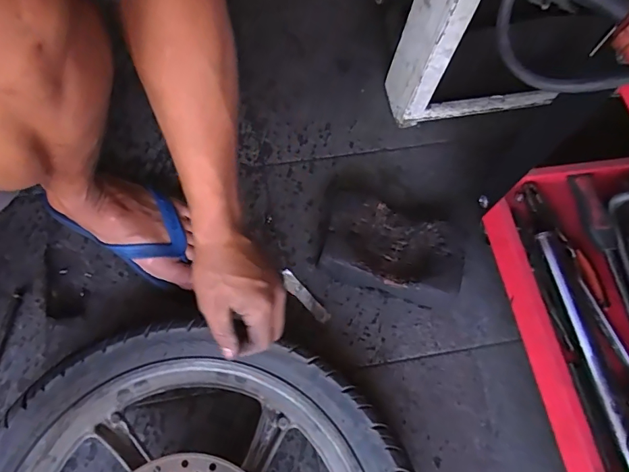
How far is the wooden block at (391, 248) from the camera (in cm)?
57.0
